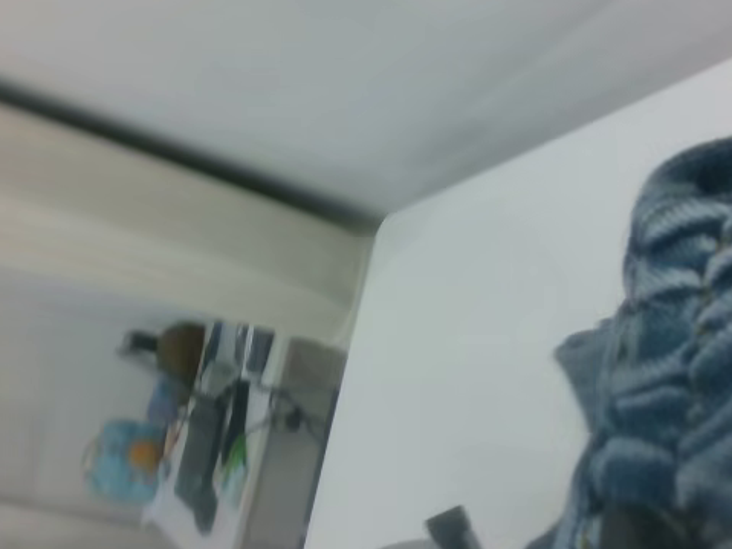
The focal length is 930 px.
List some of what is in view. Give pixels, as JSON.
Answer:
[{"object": "waistband", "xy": [731, 389]}]

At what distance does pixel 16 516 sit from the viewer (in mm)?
2588

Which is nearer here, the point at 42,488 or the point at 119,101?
the point at 119,101

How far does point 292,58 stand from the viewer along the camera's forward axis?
2.308 ft

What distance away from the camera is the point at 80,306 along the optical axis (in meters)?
2.551

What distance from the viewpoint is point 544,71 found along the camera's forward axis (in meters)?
0.641

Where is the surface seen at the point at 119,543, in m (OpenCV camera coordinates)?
(-0.717, 0.785, 2.667)

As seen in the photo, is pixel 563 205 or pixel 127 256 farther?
pixel 127 256

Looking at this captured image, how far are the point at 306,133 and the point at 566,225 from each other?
33.3cm

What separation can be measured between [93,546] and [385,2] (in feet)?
7.882

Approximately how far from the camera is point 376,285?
0.880 meters

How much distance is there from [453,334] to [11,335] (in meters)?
2.148

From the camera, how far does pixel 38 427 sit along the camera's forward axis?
8.524 ft

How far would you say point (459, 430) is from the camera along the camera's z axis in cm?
64.4

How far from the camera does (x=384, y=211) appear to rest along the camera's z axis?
1.027 meters

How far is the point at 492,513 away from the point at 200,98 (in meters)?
0.450

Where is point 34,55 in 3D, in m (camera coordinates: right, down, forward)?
(-0.285, -0.188, 0.807)

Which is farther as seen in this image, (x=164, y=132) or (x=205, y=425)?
(x=205, y=425)
